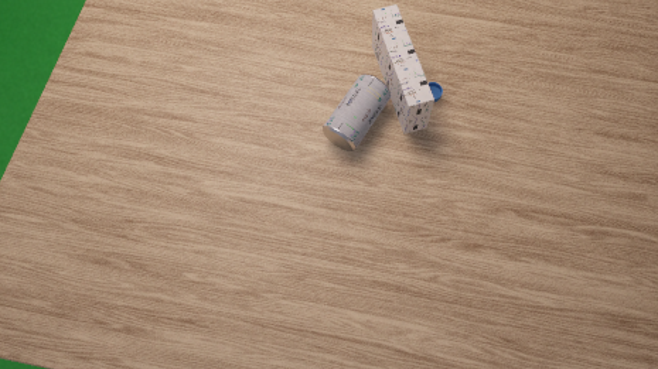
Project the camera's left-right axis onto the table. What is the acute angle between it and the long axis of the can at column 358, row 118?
57°
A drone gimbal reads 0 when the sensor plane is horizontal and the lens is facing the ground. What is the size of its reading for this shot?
18°
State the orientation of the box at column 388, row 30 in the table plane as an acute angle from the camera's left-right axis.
74°
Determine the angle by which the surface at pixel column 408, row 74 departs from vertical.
90°
